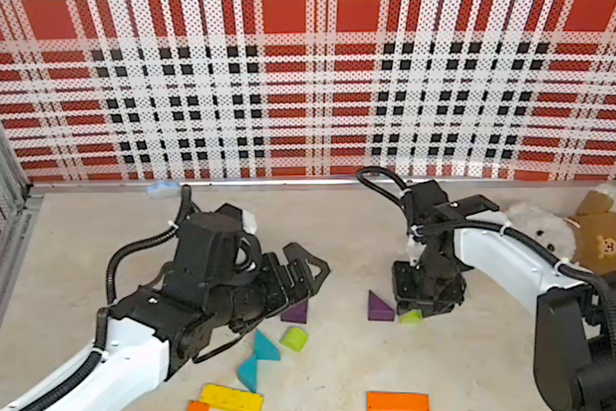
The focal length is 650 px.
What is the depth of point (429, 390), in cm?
96.4
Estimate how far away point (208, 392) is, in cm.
94.9
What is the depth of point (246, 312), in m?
0.728
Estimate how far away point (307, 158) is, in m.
1.264
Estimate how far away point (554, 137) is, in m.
1.217
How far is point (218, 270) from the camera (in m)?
0.671
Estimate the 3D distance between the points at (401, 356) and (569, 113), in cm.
55.0
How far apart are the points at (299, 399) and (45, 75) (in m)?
0.676
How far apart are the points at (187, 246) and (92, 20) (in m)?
0.547
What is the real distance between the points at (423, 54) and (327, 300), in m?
0.436
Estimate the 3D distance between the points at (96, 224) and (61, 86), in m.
0.246
